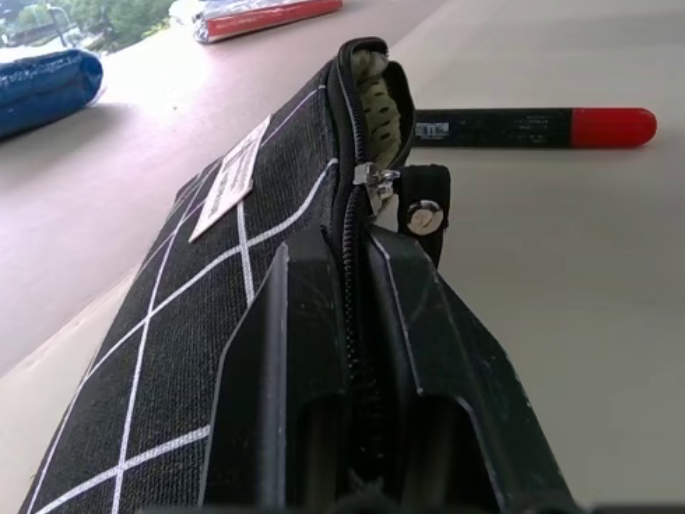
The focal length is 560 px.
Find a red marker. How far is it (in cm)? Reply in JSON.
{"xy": [519, 127], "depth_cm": 24.2}
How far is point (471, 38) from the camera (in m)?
0.405
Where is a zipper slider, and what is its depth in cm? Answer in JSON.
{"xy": [376, 180], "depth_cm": 11.4}
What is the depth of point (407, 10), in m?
0.529
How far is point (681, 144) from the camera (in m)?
0.225
